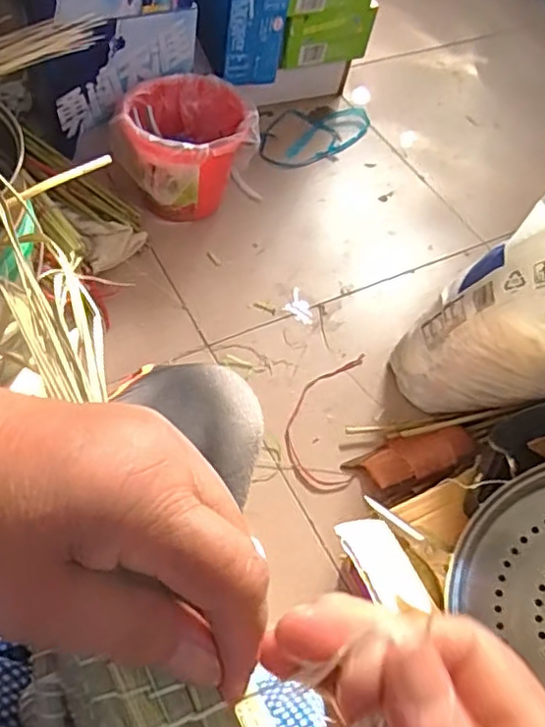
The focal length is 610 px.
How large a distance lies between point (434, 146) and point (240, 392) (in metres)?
1.082

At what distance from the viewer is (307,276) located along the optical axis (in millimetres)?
1100

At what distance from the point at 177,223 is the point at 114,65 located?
0.984 feet

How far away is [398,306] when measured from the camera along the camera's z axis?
1100 millimetres

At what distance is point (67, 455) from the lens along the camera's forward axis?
15.4cm

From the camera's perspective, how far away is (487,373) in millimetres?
854

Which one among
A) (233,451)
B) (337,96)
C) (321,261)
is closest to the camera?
(233,451)

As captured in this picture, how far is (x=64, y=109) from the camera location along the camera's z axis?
1057 millimetres

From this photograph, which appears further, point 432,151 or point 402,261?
point 432,151

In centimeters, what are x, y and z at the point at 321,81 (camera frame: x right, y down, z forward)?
(10.6, -63.7, 135.1)

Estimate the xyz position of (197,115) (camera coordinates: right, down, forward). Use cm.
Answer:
(-14.0, -45.8, 108.4)

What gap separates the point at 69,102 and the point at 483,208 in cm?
85.9

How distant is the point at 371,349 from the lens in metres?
1.034

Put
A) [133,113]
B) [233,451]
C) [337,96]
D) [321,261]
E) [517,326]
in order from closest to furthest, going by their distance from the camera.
[233,451] → [517,326] → [133,113] → [321,261] → [337,96]

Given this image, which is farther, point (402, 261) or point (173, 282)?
point (402, 261)

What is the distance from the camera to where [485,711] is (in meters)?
0.165

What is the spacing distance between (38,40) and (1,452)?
31.27 inches

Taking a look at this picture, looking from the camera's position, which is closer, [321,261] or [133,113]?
[133,113]

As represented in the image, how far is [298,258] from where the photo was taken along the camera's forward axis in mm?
1123

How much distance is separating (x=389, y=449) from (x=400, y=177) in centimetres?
65.6

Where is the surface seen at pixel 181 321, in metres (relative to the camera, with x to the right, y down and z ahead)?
(-0.155, -0.072, 0.997)

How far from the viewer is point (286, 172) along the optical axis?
1.266 m

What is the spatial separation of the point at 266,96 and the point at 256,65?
13.7 cm
